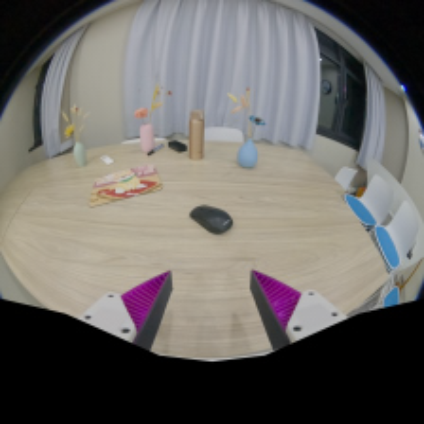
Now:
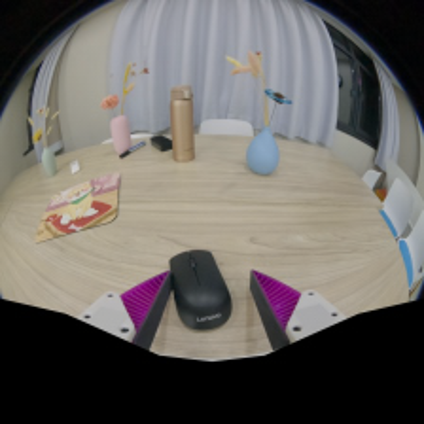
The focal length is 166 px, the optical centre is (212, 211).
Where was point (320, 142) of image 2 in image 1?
[301, 146]
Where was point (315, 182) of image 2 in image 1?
[283, 173]
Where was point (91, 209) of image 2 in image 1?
[141, 184]
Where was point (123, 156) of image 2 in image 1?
[150, 154]
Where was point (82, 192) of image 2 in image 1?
[126, 175]
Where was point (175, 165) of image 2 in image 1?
[190, 161]
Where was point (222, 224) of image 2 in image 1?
[224, 191]
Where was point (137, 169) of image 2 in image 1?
[165, 163]
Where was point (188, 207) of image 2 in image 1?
[205, 183]
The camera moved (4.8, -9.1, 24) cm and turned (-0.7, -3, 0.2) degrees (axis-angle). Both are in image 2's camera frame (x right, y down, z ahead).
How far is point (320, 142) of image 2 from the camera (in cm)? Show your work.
Same point in image 1: (301, 146)
Lens distortion: too large to triangulate
Depth ≈ 107.0 cm
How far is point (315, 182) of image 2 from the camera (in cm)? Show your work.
Same point in image 1: (283, 173)
Lens distortion: too large to triangulate
Depth ≈ 41.0 cm
